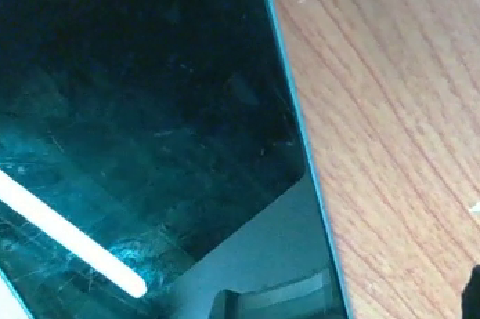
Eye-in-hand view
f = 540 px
On which side, left or right, of the fingers is the phone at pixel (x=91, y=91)?

left

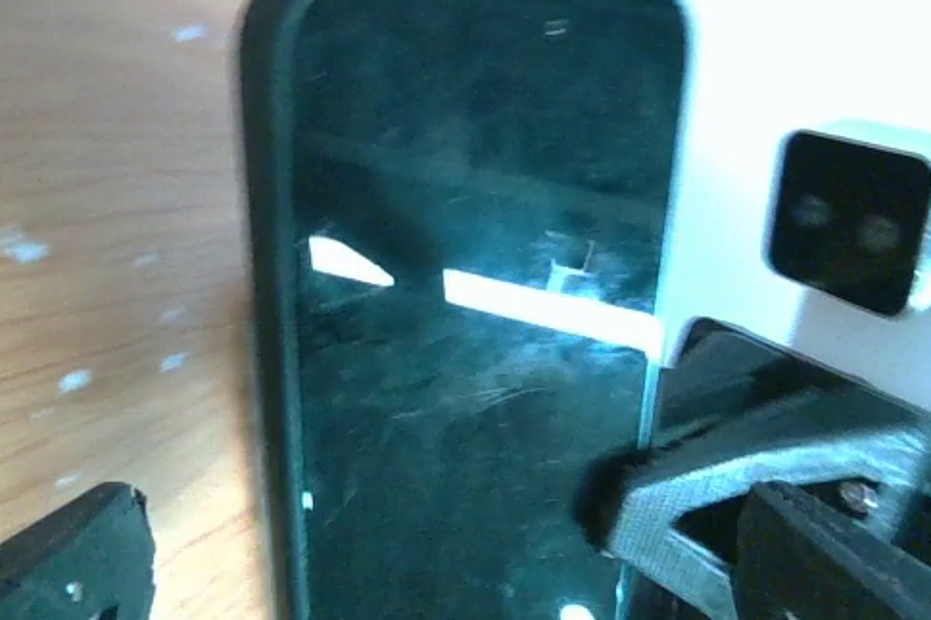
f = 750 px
On which side, left or right, of the fingers is the black phone case at pixel (x=277, y=6)?

left

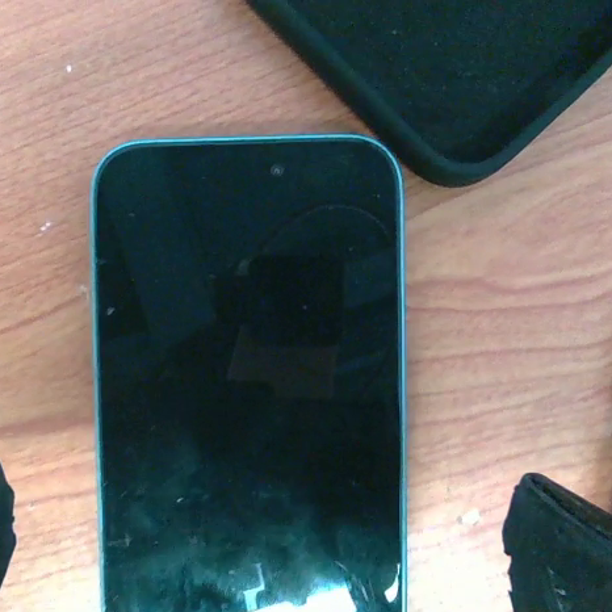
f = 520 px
On which side, left or right, of the fingers is the black phone case at pixel (x=457, y=82)?

right

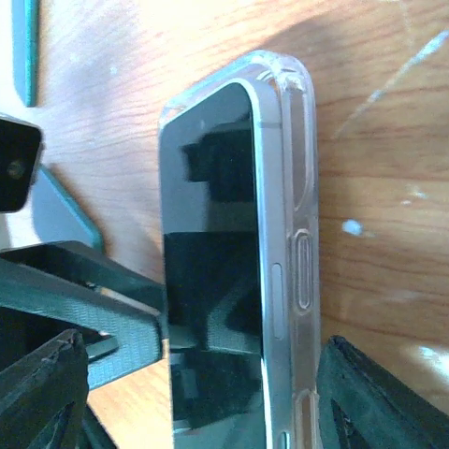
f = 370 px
On which side, left or right, of the fingers is the case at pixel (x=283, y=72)?

right

